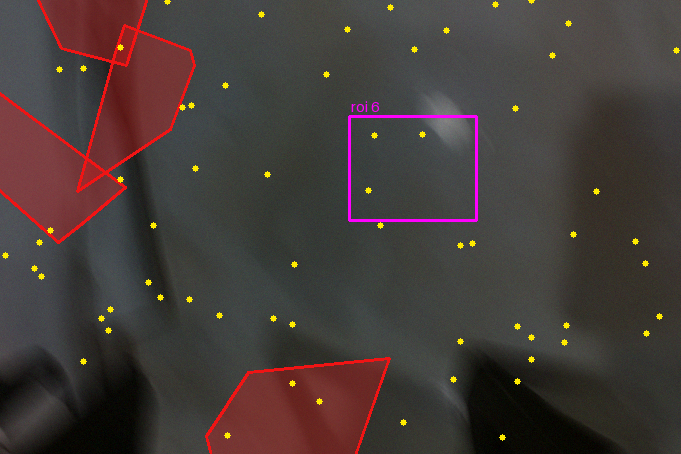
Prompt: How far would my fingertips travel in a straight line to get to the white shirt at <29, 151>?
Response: 16.7 centimetres.

